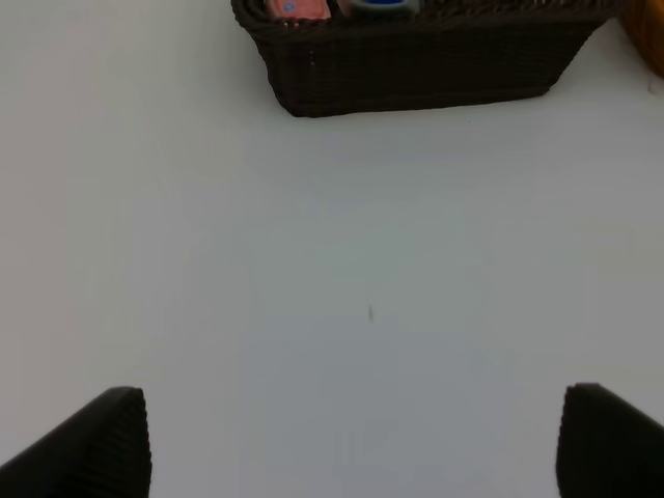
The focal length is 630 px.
Check whether the dark basket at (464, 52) sits less than 1000mm away from the jaw tips. Yes or no?

Yes

